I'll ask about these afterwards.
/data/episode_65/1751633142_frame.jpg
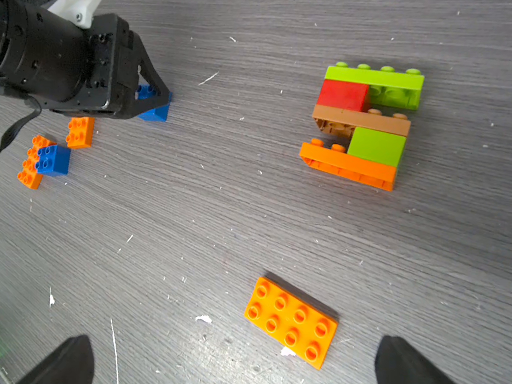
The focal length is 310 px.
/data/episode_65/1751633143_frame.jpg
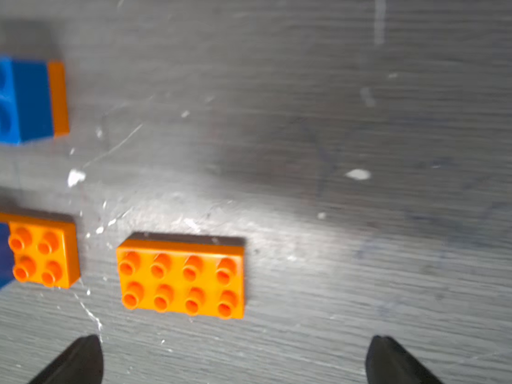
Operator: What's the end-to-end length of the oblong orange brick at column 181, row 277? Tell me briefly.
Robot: Roughly 6.1 cm.
